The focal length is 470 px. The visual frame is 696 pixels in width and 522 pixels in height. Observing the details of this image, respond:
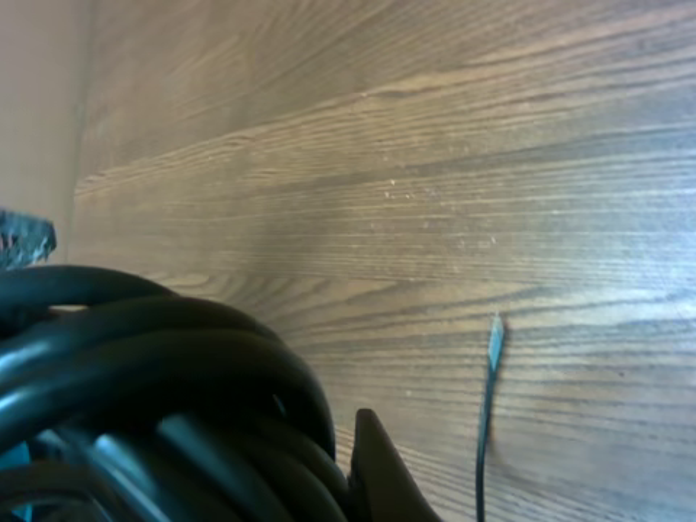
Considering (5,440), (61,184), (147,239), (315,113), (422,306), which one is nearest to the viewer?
(5,440)

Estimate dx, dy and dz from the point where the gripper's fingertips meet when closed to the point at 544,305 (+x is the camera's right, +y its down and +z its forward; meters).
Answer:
(0.122, -0.007, 0.195)

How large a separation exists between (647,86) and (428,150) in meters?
0.143

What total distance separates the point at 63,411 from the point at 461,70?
346 mm

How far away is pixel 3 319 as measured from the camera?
0.071 m

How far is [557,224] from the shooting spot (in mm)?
289

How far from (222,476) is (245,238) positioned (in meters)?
0.440

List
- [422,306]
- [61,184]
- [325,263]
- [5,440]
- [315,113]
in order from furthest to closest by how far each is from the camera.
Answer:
[61,184]
[315,113]
[325,263]
[422,306]
[5,440]

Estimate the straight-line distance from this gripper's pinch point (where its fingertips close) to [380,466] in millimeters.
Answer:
27

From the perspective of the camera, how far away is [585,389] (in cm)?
27.0

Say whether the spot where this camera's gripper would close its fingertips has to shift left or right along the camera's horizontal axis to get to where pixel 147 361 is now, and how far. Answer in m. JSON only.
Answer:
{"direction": "left", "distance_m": 0.028}

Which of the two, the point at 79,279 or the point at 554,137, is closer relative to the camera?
the point at 79,279

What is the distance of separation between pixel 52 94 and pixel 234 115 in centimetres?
50.8

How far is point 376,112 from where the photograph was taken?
39.4cm

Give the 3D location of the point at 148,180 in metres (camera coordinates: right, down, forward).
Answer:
(-0.280, -0.113, 0.655)

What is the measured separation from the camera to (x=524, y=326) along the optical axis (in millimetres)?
296

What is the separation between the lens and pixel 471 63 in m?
0.340

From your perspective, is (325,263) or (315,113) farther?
(315,113)

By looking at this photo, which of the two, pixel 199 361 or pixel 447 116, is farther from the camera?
pixel 447 116

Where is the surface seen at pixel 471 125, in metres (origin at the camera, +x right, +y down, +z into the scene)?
(0.088, -0.096, 0.335)

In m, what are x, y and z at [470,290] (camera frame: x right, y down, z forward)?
(0.084, 0.020, 0.322)

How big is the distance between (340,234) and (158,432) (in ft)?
1.120

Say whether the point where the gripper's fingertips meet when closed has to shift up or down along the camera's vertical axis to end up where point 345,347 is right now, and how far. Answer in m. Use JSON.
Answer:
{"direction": "down", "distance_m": 0.037}

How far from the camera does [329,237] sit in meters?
0.414

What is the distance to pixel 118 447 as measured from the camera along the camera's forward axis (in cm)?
6.6

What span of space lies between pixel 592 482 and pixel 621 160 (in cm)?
18.3

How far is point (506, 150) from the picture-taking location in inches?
12.42
